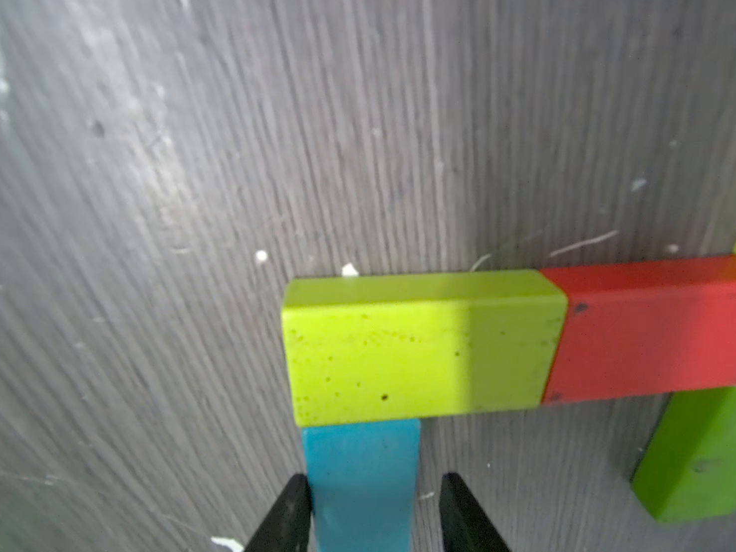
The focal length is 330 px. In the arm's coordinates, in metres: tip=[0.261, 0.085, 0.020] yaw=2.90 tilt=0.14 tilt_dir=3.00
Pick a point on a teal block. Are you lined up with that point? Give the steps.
Teal block: at (360, 494)
Spot straight below the gripper: (383, 489)
Gap right in the picture ≈ -0.007 m
Gap up in the picture ≈ 0.006 m
Picture right, in the arm's axes = (cos(yaw), sin(yaw)) = (cos(2.90), sin(2.90)) = (-0.971, 0.239)
Picture up, in the arm's axes = (-sin(yaw), cos(yaw)) = (-0.239, -0.971)
Move = gap right × picture right + gap up × picture up = -0.007 × (-0.971, 0.239) + 0.006 × (-0.239, -0.971) = (0.005, -0.007) m
Target = tip + move = (0.261, 0.085) + (0.005, -0.007) = (0.266, 0.078) m
Length of the move = √(0.005² + (-0.007)²) = 0.009 m
Lined up (within 0.02 m)? 0.009 < 0.02, so yes
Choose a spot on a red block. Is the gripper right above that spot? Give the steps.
Red block: at (696, 329)
Spot straight below the gripper: (383, 489)
Gap right in the picture ≈ 0.070 m
Gap up in the picture ≈ 0.049 m
Picture right, in the arm's axes = (cos(yaw), sin(yaw)) = (cos(2.90), sin(2.90)) = (-0.971, 0.239)
Picture up, in the arm's axes = (-sin(yaw), cos(yaw)) = (-0.239, -0.971)
Move = gap right × picture right + gap up × picture up = 0.070 × (-0.971, 0.239) + 0.049 × (-0.239, -0.971) = (-0.080, -0.031) m
Target = tip + move = (0.261, 0.085) + (-0.080, -0.031) = (0.181, 0.054) m
Length of the move = √((-0.080)² + (-0.031)²) = 0.086 m
Lined up (within 0.02 m)? 0.086 ≥ 0.02, so no
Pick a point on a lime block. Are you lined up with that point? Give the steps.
Lime block: at (418, 344)
Spot straight below the gripper: (383, 489)
Gap right in the picture ≈ 0.006 m
Gap up in the picture ≈ 0.049 m
Picture right, in the arm's axes = (cos(yaw), sin(yaw)) = (cos(2.90), sin(2.90)) = (-0.971, 0.239)
Picture up, in the arm's axes = (-sin(yaw), cos(yaw)) = (-0.239, -0.971)
Move = gap right × picture right + gap up × picture up = 0.006 × (-0.971, 0.239) + 0.049 × (-0.239, -0.971) = (-0.018, -0.046) m
Target = tip + move = (0.261, 0.085) + (-0.018, -0.046) = (0.243, 0.039) m
Length of the move = √((-0.018)² + (-0.046)²) = 0.049 m
Lined up (within 0.02 m)? 0.049 ≥ 0.02, so no
